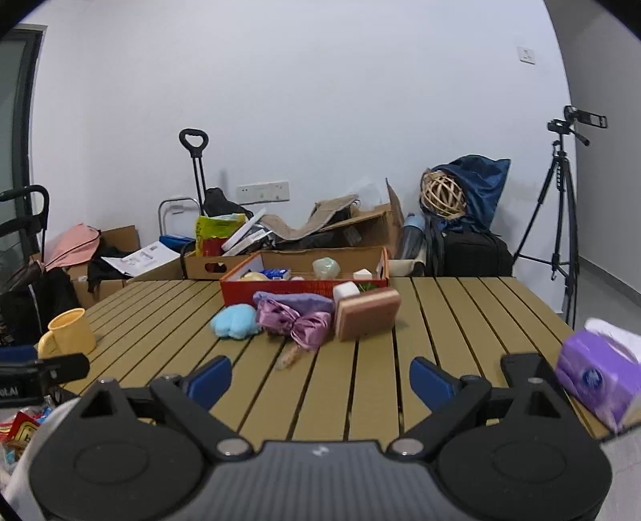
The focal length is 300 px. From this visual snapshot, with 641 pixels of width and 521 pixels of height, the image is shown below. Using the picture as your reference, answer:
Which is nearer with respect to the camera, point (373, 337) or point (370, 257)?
point (373, 337)

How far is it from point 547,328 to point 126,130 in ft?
6.534

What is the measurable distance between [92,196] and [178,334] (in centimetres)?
168.1

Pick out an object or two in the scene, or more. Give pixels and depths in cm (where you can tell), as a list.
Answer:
- blue plush (236, 320): 48.0 cm
- lilac cloth (297, 300): 46.9 cm
- yellow mug (68, 332): 39.9 cm
- purple tissue pack (597, 373)
- red cardboard box (281, 287): 53.7 cm
- pink sponge (366, 313): 43.0 cm

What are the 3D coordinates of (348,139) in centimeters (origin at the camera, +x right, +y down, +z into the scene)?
(10.8, -62.1, 112.0)

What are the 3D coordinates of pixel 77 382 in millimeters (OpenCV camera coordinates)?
(-408, 155, 354)

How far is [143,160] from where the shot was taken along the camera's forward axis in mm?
1305

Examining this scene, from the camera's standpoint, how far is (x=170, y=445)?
52mm

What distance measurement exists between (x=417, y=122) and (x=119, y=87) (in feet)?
5.512

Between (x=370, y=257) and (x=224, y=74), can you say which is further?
(x=224, y=74)

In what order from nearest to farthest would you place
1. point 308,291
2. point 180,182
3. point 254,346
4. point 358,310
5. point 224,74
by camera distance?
point 358,310, point 254,346, point 308,291, point 224,74, point 180,182

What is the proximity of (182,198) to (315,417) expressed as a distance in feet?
4.533

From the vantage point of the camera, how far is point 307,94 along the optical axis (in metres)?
1.074

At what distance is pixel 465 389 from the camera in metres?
0.081

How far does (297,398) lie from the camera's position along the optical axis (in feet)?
1.116

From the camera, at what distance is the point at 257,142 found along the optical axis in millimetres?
1190

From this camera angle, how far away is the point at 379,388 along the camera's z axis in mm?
346

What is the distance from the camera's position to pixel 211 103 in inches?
45.14
